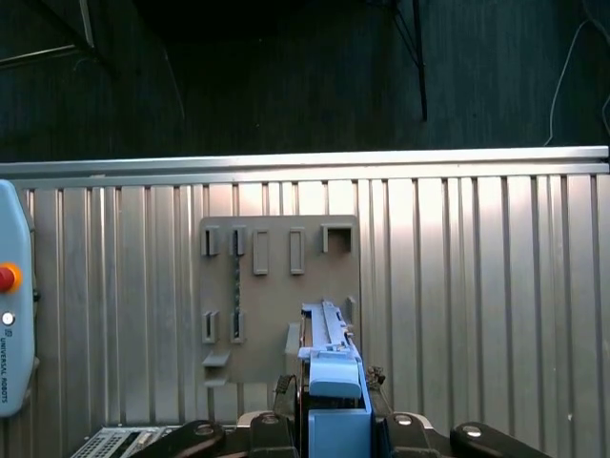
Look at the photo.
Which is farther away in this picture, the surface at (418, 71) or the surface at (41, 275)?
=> The surface at (418, 71).
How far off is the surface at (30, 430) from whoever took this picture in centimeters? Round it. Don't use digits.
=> Fifty centimetres.
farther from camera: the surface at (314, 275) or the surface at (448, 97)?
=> The surface at (448, 97).
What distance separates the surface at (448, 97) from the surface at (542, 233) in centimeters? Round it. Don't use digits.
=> Ninety-seven centimetres.
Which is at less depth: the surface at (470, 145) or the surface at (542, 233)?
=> The surface at (542, 233).
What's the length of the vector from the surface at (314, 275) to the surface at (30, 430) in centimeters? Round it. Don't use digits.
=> Forty-three centimetres.
